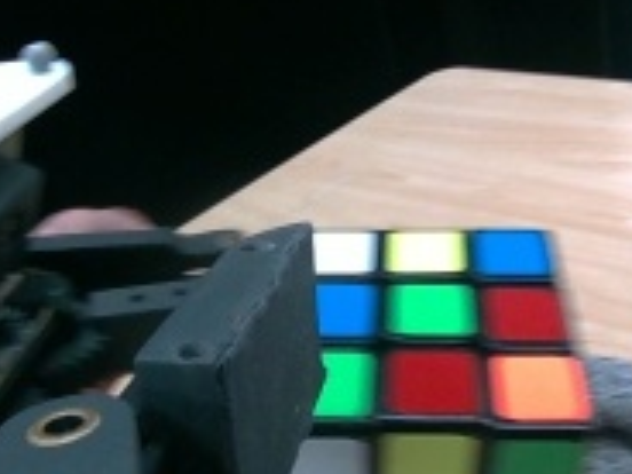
<question>does the point at x=128, y=97 sit further than 30in away from the lens
Write 1 for yes and 0 for no.</question>
<answer>1</answer>
<question>does the point at x=379, y=331 sit further than 2.4in away from the lens
Write 1 for yes and 0 for no.</question>
<answer>1</answer>
<question>does the cube at x=441, y=334 sit further than 3in away from the lens
Write 1 for yes and 0 for no.</question>
<answer>1</answer>
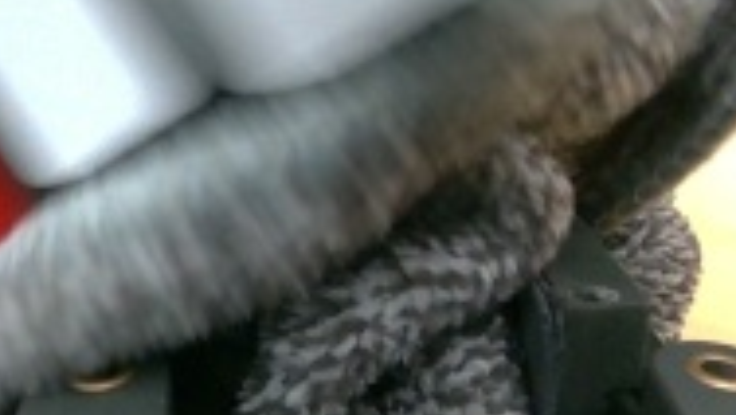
<question>does the point at x=268, y=248 sit further than 5.8in away from the lens
Write 1 for yes and 0 for no.</question>
<answer>0</answer>
<question>does the point at x=244, y=229 sit further than 1.4in away from the lens
Write 1 for yes and 0 for no.</question>
<answer>1</answer>
<question>does the fluffy grey knitted cloth at x=405, y=362 sit further than 1.5in away from the lens
Write 1 for yes and 0 for no.</question>
<answer>1</answer>
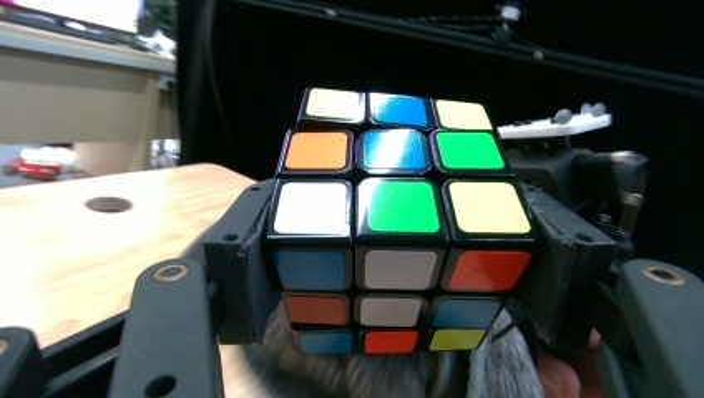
<question>does the multicoloured plastic puzzle cube at x=399, y=224 sit further than 1in away from the lens
Write 1 for yes and 0 for no.</question>
<answer>1</answer>
<question>does the point at x=562, y=62 sit further than 70in away from the lens
Write 1 for yes and 0 for no.</question>
<answer>0</answer>
<question>does the point at x=156, y=229 sit further than 32in away from the lens
Write 1 for yes and 0 for no.</question>
<answer>0</answer>
